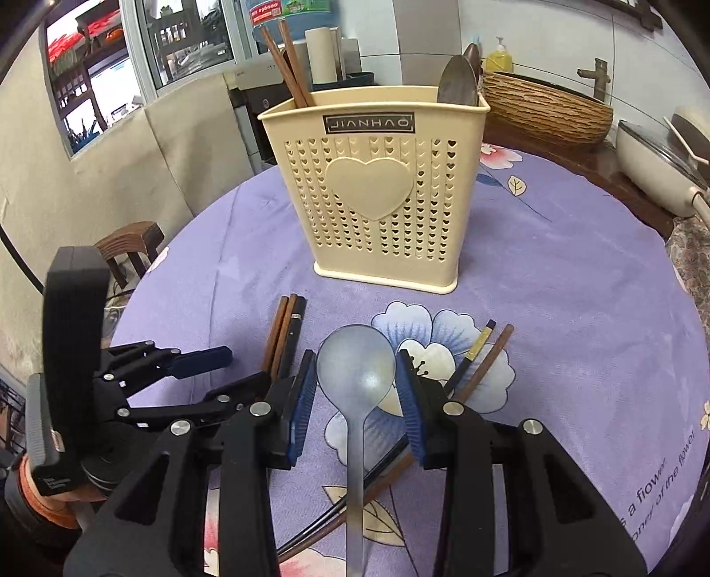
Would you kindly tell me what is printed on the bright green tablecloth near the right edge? The tablecloth is actually purple, and the printed words near its right edge include "a flower".
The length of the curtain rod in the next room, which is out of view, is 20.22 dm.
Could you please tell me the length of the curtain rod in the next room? The curtain rod in the next room is 20.22 dm long.
Given the metal spoon at column 357, row 369 and the cream perforated utensil holder at column 377, row 195, return the one closer to the camera. the metal spoon
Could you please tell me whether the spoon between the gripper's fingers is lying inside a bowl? No, the spoon is not in a bowl.
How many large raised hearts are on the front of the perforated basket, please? One large heart
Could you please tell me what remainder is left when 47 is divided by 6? The remainder is 5, since 6 times 7 is 42.
